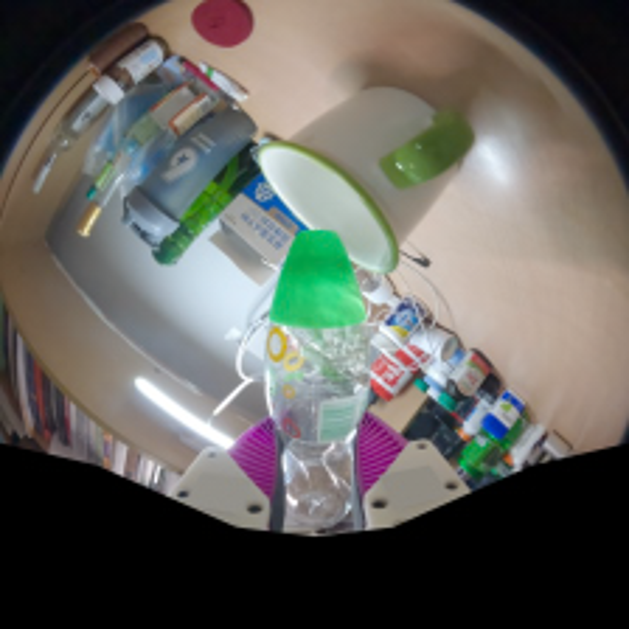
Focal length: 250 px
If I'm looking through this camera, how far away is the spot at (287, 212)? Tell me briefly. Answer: About 338 mm from the camera.
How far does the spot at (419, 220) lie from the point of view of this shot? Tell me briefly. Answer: Roughly 115 mm from the viewpoint.
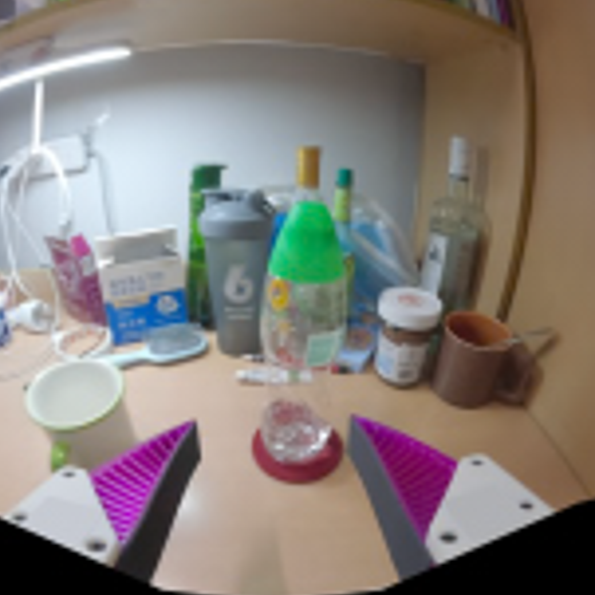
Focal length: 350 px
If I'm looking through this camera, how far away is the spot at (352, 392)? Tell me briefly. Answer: About 414 mm from the camera.
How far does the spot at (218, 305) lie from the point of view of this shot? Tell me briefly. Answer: Roughly 439 mm from the viewpoint.
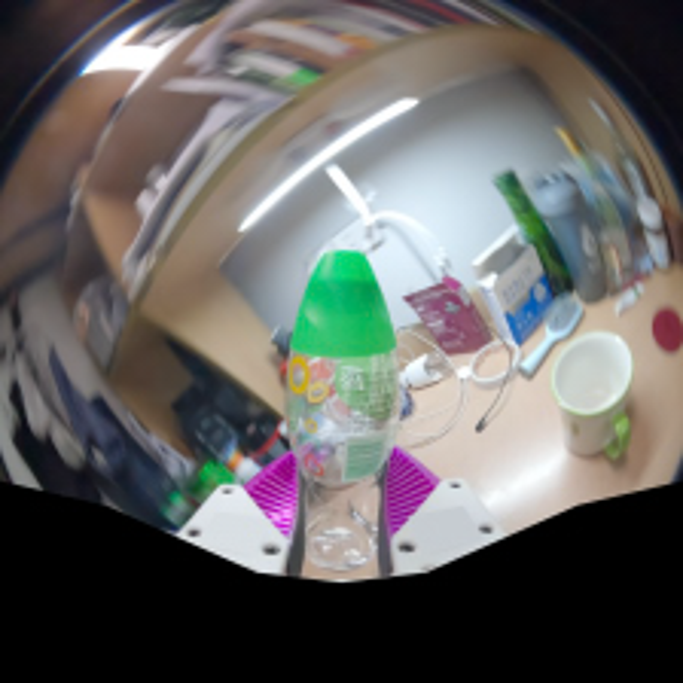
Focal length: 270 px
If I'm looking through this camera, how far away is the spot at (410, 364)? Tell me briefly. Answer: About 502 mm from the camera.
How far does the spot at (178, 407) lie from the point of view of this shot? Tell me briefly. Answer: Roughly 558 mm from the viewpoint.
